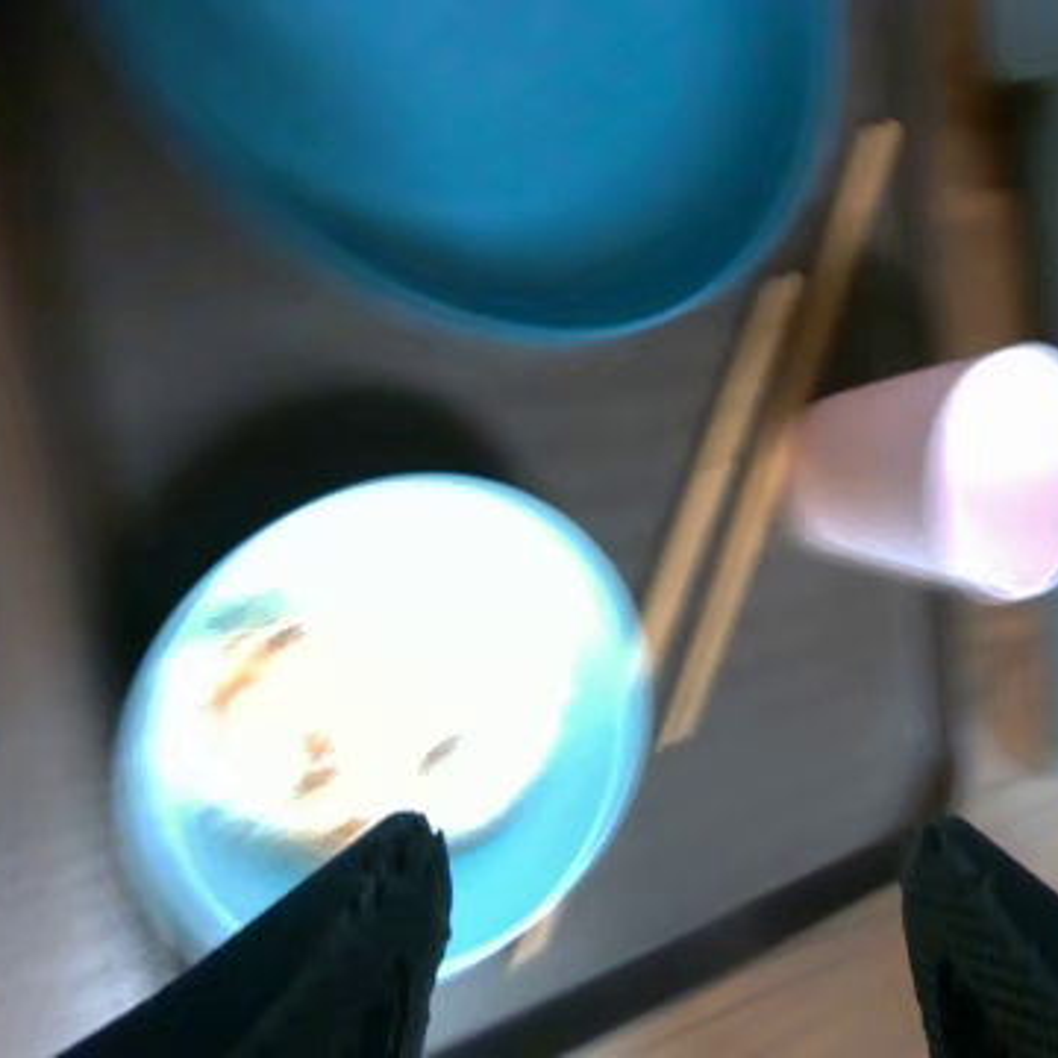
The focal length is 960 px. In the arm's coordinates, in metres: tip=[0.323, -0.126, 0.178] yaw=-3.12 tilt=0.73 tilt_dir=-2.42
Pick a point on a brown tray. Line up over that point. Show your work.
Brown tray: at (242, 386)
Going straight down, the gripper lands at: (274, 657)
Offset right in the image ≈ -0.006 m
Offset up in the image ≈ 0.068 m
Image right, in the arm's axes = (cos(yaw), sin(yaw)) = (cos(-3.12), sin(-3.12)) = (-1.000, -0.022)
Image up, in the arm's axes = (-sin(yaw), cos(yaw)) = (0.022, -1.000)
Move = offset right * image right + offset up * image up = -0.006 * (-1.000, -0.022) + 0.068 * (0.022, -1.000) = (0.007, -0.068) m
Goal = tip + move = (0.323, -0.126) + (0.007, -0.068) = (0.330, -0.194) m
Distance to move = sqrt(0.007^2 + (-0.068)^2) = 0.068 m
Already lined up (within 0.02 m)? 0.068 >= 0.02, so no
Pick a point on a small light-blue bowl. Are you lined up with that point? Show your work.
Small light-blue bowl: at (536, 160)
Going straight down, the gripper lands at: (274, 657)
Offset right in the image ≈ 0.074 m
Offset up in the image ≈ 0.140 m
Image right, in the arm's axes = (cos(yaw), sin(yaw)) = (cos(-3.12), sin(-3.12)) = (-1.000, -0.022)
Image up, in the arm's axes = (-sin(yaw), cos(yaw)) = (0.022, -1.000)
Move = offset right * image right + offset up * image up = 0.074 * (-1.000, -0.022) + 0.140 * (0.022, -1.000) = (-0.071, -0.142) m
Goal = tip + move = (0.323, -0.126) + (-0.071, -0.142) = (0.252, -0.268) m
Distance to move = sqrt((-0.071)^2 + (-0.142)^2) = 0.159 m
Lined up (within 0.02 m)? 0.159 >= 0.02, so no
